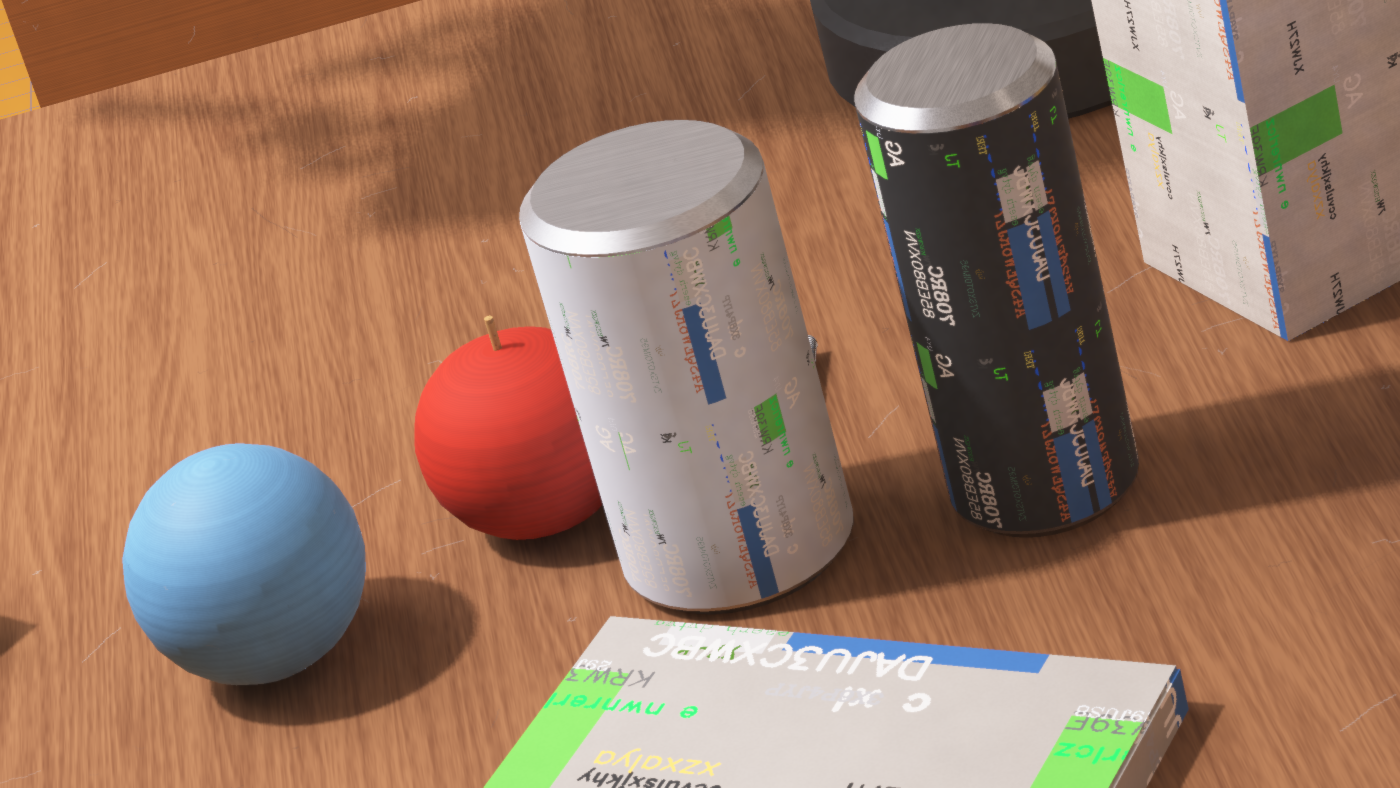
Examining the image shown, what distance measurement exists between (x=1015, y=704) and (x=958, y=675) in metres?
0.022

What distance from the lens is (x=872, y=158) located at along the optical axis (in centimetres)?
99.7

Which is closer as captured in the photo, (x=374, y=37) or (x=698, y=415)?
(x=698, y=415)

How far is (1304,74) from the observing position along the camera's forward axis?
1063 millimetres

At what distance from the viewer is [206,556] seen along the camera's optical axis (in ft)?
3.376

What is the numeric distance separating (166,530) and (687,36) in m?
0.389

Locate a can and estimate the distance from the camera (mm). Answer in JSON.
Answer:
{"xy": [689, 364], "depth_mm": 1001}

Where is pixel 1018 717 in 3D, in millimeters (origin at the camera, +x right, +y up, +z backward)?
(79, -80, -953)

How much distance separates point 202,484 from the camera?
1038 mm

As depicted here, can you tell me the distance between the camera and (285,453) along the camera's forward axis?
1.056 metres

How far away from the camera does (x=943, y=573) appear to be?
103.8cm

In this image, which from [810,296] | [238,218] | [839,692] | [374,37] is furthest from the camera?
[374,37]

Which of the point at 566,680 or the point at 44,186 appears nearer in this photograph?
the point at 566,680

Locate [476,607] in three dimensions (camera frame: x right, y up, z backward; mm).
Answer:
(-63, -60, -1078)

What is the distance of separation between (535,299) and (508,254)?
0.116 feet

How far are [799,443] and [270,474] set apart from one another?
0.144m

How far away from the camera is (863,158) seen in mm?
1251

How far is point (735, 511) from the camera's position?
3.362ft
